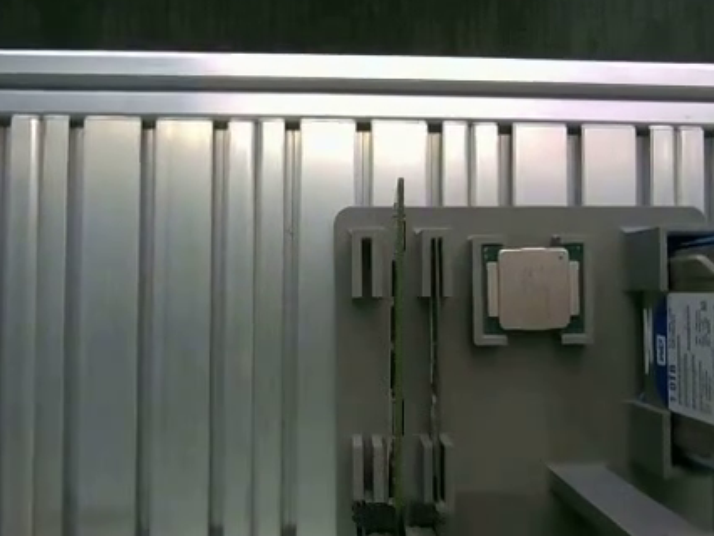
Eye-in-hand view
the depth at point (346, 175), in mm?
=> Approx. 369 mm.
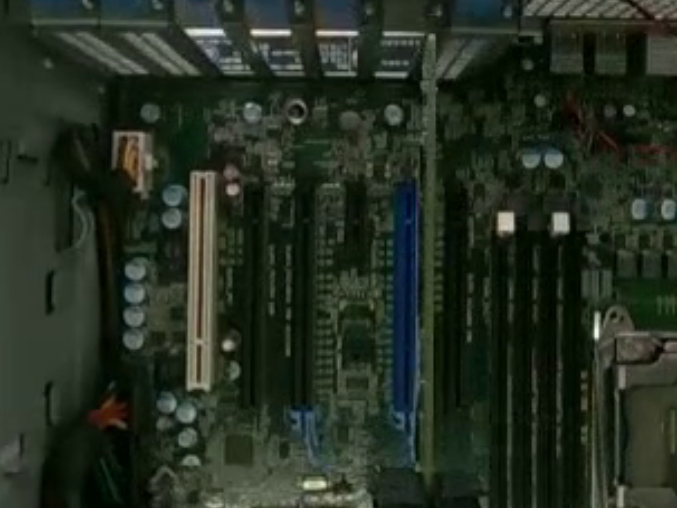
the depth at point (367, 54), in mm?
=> Approx. 299 mm.
